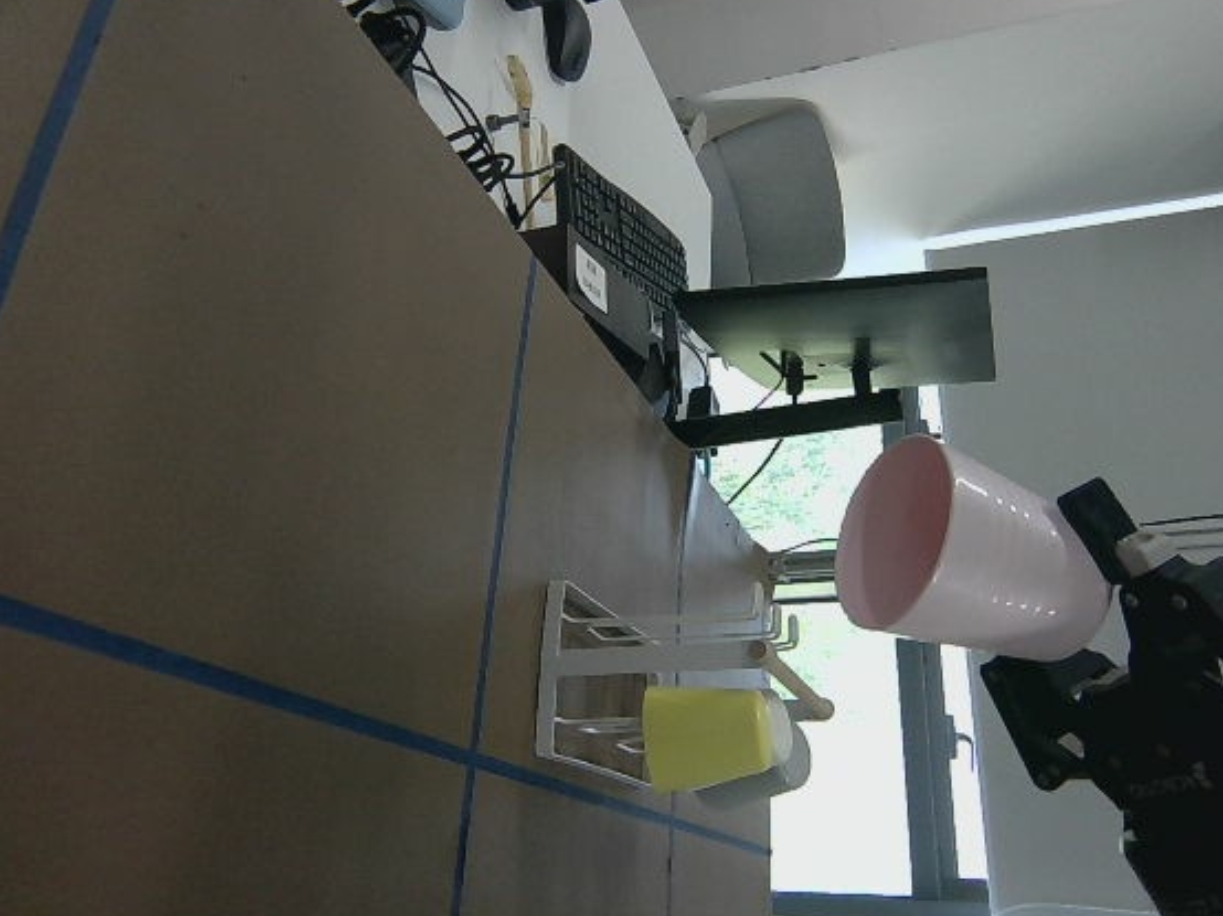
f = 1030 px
The estimated width of the pink cup is 8 cm.
The true length of the pink cup, not its pixel size, is 11 cm.
